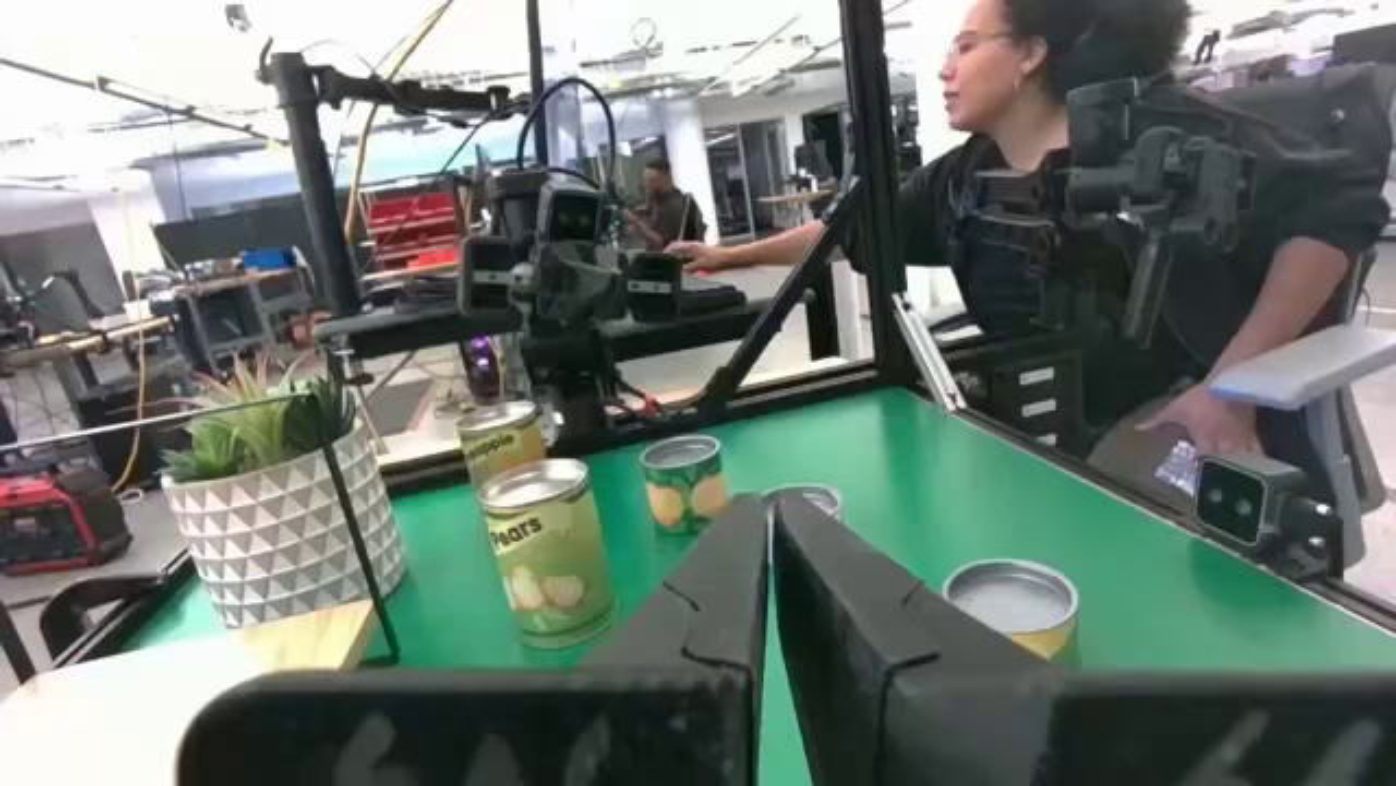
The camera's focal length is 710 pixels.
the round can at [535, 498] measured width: 60 mm
